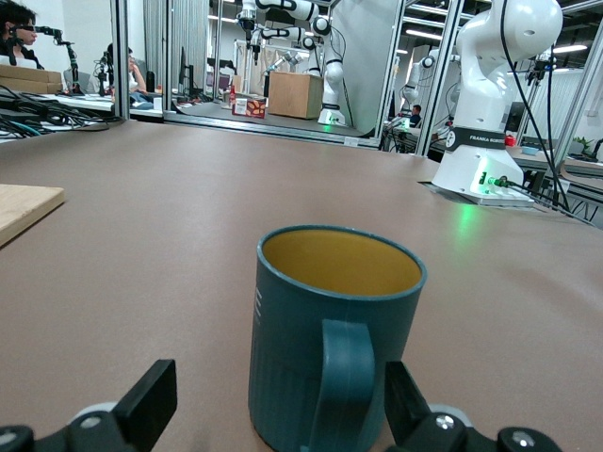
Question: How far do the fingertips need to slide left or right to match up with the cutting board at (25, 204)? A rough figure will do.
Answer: 29 centimetres to the left

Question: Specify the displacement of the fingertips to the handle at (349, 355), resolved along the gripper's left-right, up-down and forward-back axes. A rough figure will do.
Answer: 3 centimetres to the right, then 2 centimetres up, then 3 centimetres back

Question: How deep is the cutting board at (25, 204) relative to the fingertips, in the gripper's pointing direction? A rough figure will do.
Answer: 23 centimetres

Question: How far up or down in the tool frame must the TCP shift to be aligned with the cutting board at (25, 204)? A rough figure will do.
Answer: 7 centimetres up

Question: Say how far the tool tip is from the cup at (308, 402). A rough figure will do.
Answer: 2 centimetres

